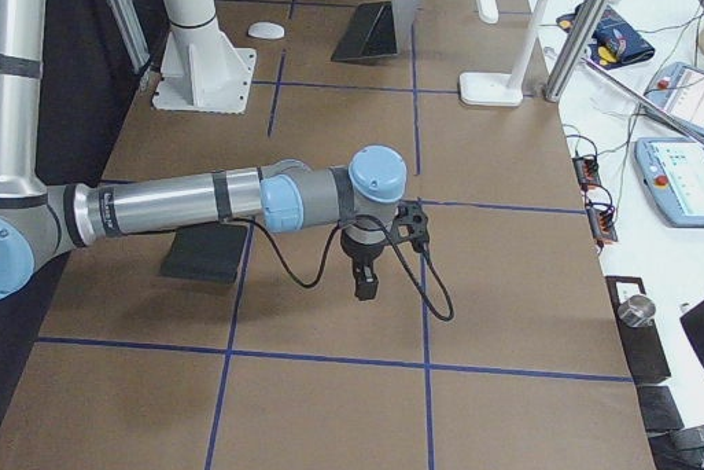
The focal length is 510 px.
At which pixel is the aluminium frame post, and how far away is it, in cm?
(571, 57), 131.7 cm
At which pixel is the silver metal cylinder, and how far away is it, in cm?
(638, 311), 108.2 cm
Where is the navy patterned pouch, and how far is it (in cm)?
(615, 43), 171.4 cm
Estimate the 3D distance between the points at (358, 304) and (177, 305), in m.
0.387
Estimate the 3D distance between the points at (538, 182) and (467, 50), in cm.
53.0
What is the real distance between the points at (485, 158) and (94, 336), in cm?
101.2
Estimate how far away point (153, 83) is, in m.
1.459
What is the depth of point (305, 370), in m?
1.003
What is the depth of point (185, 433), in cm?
93.6
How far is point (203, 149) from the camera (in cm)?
133.8
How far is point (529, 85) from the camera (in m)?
1.464
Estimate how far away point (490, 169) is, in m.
1.299
